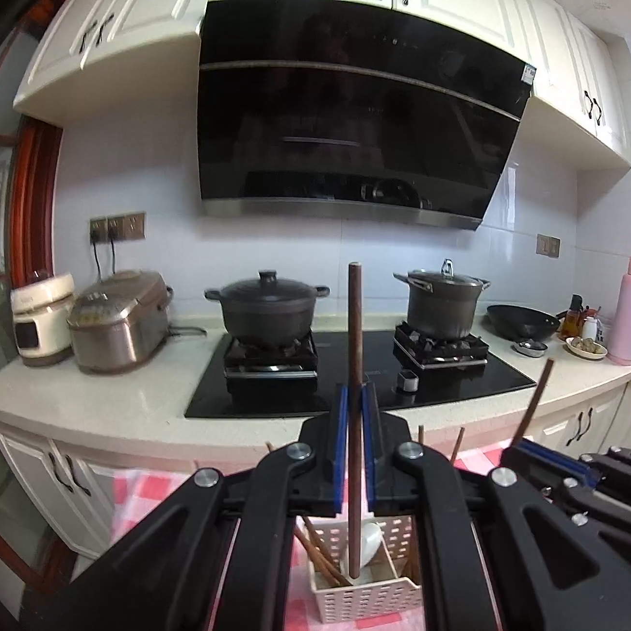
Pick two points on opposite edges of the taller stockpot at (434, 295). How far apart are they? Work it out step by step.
Physical span: about 21.0 cm
Edges: (419, 332), (450, 260)
Span in pixels = sqrt((450 - 419)^2 + (332 - 260)^2) = 78 px
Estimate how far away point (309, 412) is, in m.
0.529
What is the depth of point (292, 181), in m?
0.747
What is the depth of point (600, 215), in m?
1.012
